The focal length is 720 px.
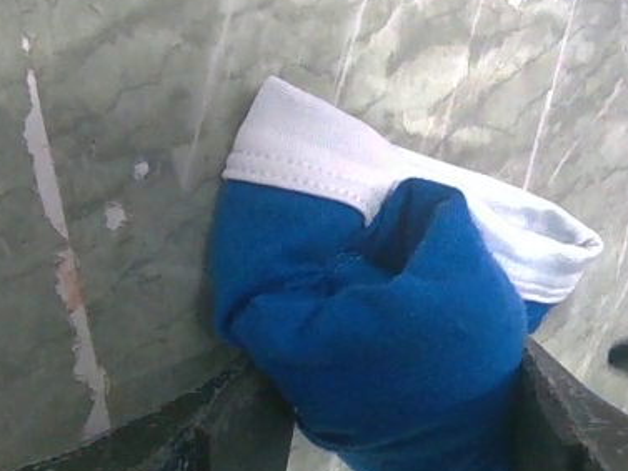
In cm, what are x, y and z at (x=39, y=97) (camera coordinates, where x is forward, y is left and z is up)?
(11.1, 3.9, 2.0)

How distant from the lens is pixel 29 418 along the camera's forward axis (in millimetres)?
123

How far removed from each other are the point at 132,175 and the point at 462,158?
0.281 ft

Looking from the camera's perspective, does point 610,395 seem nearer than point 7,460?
No

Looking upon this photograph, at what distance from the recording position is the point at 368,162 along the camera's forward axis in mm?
135

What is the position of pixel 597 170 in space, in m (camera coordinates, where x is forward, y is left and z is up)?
(0.224, -0.092, 0.021)

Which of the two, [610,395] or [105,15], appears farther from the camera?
[610,395]

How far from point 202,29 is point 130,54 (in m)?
0.013

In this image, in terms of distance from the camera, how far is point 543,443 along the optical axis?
91mm

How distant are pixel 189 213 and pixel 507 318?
59mm

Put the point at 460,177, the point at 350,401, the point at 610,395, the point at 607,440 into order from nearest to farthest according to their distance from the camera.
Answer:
1. the point at 607,440
2. the point at 350,401
3. the point at 460,177
4. the point at 610,395

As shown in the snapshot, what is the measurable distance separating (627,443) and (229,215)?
0.078 meters

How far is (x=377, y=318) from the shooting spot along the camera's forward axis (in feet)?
0.358

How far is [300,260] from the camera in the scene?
122 mm

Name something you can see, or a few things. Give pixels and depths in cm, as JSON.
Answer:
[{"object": "blue underwear", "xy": [372, 297], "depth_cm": 10.9}]

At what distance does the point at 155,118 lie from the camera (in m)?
0.123

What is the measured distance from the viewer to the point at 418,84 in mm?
161

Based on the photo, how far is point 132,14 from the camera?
11.7cm
